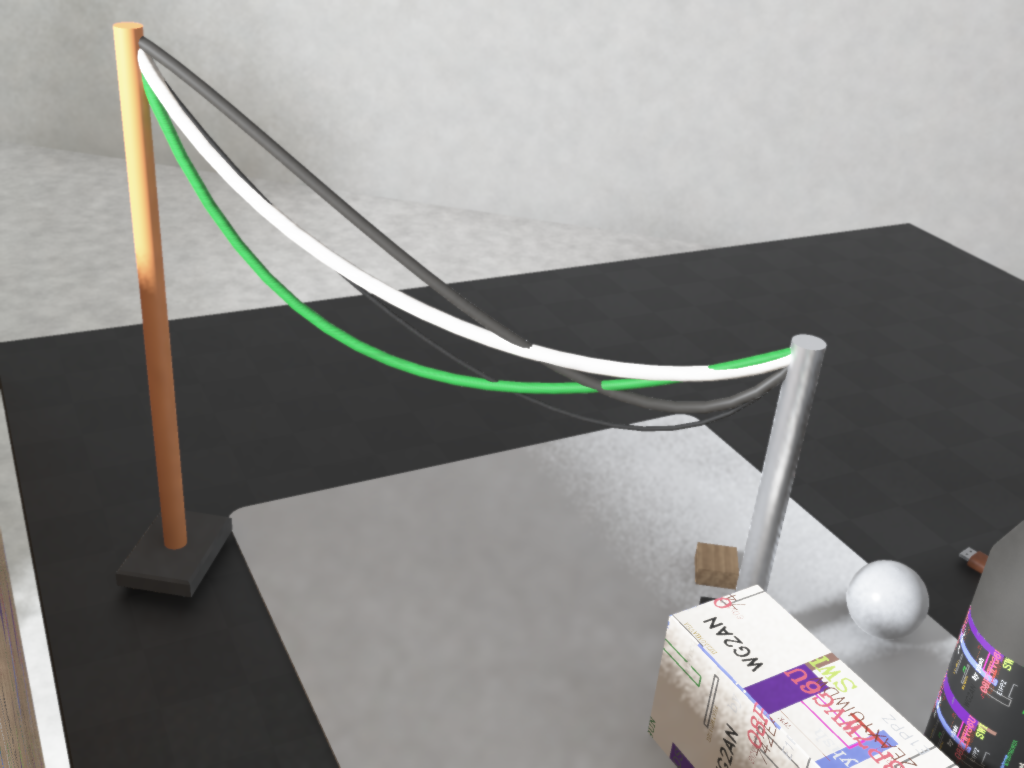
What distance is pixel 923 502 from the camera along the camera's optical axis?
3.198 feet

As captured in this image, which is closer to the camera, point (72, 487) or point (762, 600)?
point (762, 600)

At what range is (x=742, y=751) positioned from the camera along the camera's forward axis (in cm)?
62.6

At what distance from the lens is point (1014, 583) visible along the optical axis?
22.38 inches

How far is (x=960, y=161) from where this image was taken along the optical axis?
3.429 m

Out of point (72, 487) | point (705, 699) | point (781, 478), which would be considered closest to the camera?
point (705, 699)

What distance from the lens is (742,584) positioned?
2.483ft

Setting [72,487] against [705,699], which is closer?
[705,699]

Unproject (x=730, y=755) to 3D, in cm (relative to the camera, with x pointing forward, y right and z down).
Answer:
(63.7, 12.6, 21.3)

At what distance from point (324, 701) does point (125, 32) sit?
1.397 feet

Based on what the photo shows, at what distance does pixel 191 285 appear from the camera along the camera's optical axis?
10.327 feet

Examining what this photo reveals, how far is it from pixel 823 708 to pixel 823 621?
22.3 cm

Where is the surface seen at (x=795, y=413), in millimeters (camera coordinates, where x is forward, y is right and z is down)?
(684, 175, 18)

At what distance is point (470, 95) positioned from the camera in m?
3.644

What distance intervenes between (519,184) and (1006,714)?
3.286 m

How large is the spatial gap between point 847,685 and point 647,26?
3089mm

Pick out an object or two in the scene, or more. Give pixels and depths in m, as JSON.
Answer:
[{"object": "ball", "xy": [887, 600], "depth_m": 0.778}]

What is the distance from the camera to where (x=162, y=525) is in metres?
0.837
